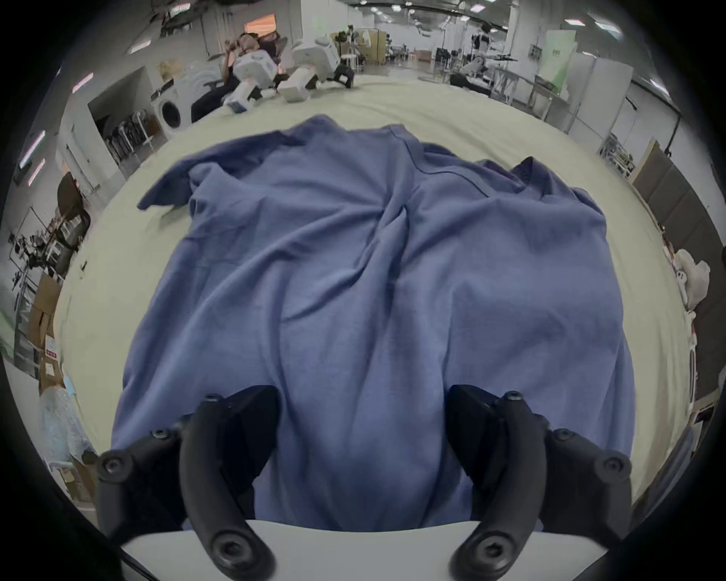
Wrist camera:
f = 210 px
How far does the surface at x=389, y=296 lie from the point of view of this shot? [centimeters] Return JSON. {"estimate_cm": 12.0}
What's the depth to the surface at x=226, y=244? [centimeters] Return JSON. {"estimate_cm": 12.8}
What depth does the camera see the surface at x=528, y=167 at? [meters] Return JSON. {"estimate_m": 0.165}
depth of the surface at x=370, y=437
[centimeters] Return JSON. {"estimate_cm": 8.5}
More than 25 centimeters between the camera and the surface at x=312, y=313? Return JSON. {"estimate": false}
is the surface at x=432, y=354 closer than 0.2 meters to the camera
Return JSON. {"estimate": true}
